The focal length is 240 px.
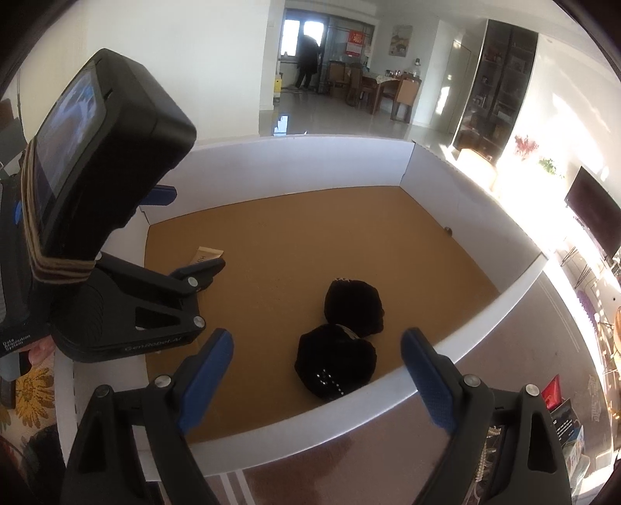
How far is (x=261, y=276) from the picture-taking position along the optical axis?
0.237m

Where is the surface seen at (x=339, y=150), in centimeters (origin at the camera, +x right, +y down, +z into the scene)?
(3.5, -17.0, 32.1)

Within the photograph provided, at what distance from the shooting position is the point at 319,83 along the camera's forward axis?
4130 mm

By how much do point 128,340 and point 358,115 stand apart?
419.2cm

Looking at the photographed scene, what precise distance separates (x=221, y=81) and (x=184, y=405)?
7.427 ft

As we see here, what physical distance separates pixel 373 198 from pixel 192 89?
6.707 feet

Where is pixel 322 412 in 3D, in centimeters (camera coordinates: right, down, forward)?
(0.3, 7.0, 9.9)

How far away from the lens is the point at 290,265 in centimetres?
25.2

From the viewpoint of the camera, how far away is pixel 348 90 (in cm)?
394.3

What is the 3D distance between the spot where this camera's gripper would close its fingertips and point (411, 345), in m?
0.052

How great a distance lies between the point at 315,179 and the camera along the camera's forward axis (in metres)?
0.339

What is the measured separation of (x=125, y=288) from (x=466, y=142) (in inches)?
149.77

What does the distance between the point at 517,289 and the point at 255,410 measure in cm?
25.4

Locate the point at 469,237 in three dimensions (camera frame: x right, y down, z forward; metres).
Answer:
(0.234, -0.043, 0.306)

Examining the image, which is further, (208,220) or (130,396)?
(208,220)

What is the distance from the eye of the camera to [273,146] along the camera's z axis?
0.274 m

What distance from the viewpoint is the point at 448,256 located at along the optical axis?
11.85 inches

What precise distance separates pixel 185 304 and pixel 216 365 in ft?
0.192

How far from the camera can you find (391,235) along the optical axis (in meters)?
0.312

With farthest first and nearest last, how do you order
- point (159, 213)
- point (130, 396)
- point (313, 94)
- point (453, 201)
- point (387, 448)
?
point (313, 94), point (453, 201), point (159, 213), point (387, 448), point (130, 396)

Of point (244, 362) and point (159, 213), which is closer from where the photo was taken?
point (244, 362)

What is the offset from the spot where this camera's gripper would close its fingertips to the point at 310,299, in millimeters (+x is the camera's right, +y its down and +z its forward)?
(-6, -5, 98)

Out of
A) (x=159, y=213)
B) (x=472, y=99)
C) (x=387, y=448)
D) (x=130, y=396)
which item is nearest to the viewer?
(x=130, y=396)

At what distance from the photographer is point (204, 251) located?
245mm

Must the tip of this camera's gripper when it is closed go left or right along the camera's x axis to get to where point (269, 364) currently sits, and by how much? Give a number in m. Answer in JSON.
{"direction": "left", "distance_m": 0.039}

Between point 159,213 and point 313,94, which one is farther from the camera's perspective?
point 313,94

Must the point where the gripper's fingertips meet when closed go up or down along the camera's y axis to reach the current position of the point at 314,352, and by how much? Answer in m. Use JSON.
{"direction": "down", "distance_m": 0.026}
